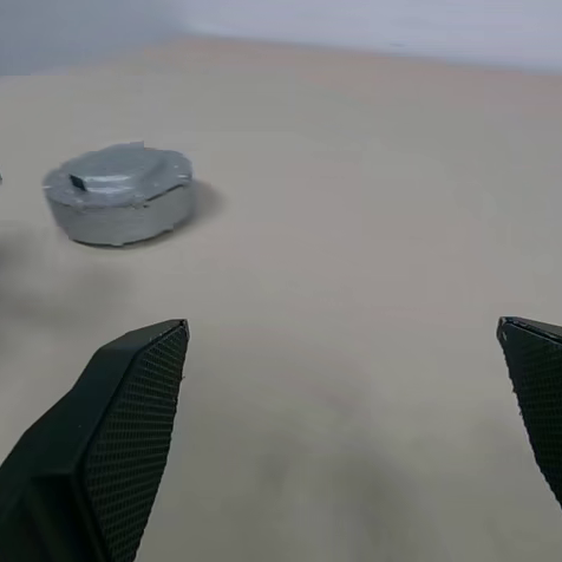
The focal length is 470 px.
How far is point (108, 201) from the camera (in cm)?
25.4
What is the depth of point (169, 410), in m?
0.091
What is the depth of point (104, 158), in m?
0.280
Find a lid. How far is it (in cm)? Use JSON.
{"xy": [121, 208], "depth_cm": 25.5}
